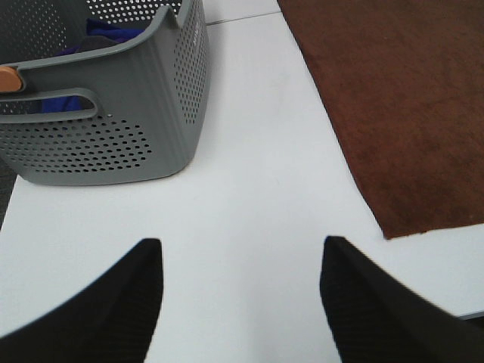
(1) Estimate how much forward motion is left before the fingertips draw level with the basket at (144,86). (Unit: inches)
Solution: 10.4 in
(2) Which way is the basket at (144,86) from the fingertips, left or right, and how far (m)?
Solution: 0.089 m to the left
